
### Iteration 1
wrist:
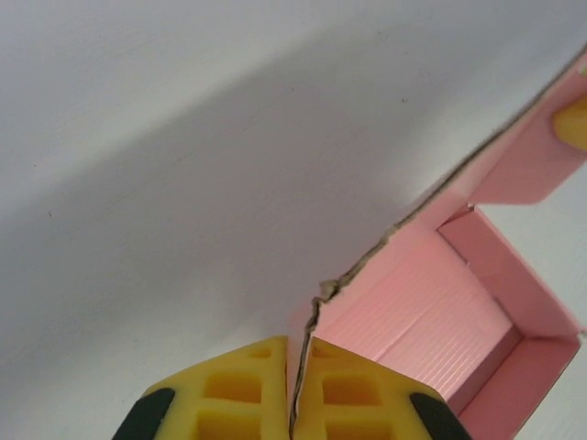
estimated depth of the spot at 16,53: 10 inches
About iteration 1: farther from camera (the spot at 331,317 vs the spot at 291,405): the spot at 331,317

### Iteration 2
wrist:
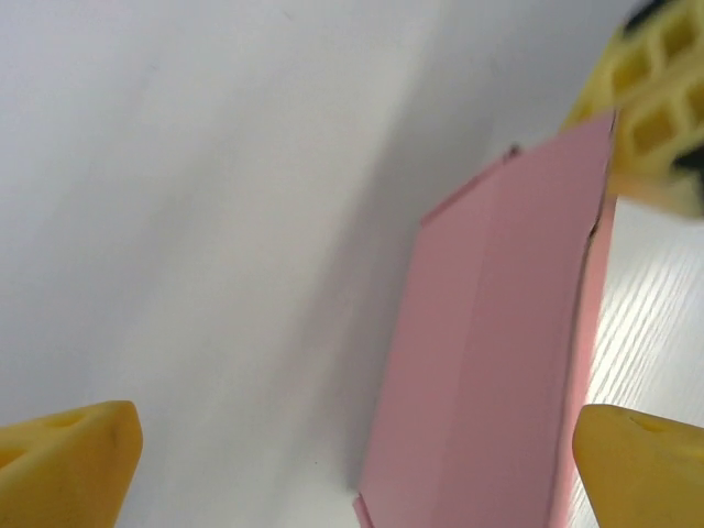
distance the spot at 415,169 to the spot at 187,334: 6 inches
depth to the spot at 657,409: 8 inches
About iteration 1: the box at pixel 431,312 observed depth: 9 inches
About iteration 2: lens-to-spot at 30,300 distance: 10 inches
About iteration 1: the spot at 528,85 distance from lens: 13 inches
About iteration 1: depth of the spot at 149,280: 9 inches
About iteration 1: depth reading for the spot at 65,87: 10 inches
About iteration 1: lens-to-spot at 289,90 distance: 11 inches
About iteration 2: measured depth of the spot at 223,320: 10 inches
